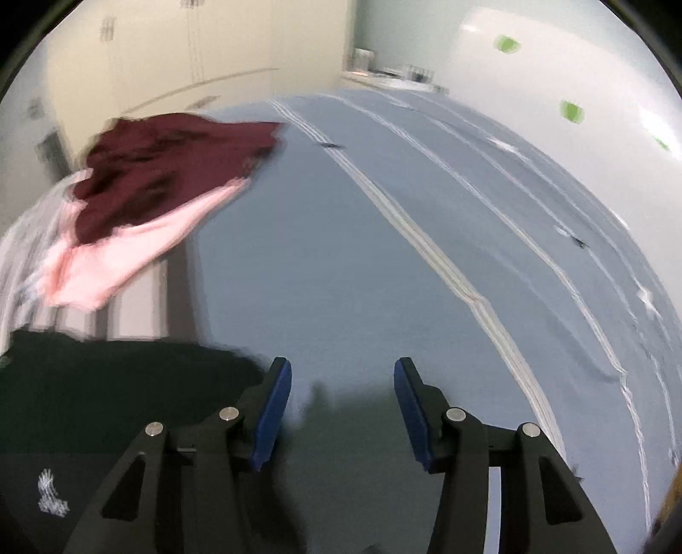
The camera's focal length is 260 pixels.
Is it the case that the spot at (175, 146) lies farther from the camera than the spot at (432, 504)?
Yes.
Quick one: depth of the spot at (120, 325), in metres? A rough figure will do. Answer in a sentence.
Its depth is about 0.19 m.
quick q: the spot at (542, 341) under 0.3 m from the cam?
Yes.
Please tell me the depth of the spot at (341, 165) as seen from the camera. (Unit: metres) A rough figure will do. Tell me briefly.
0.35 m.
checking depth order, the spot at (440, 195) or the spot at (377, 506) nearer the camera? Answer in a sentence.
The spot at (377, 506) is nearer.
Estimate, in the real 3D scene, the distance from the spot at (440, 195) to the spot at (120, 325). (Unit: metres) A rough figure will do. Tell me briefly.
Close to 0.41 m.
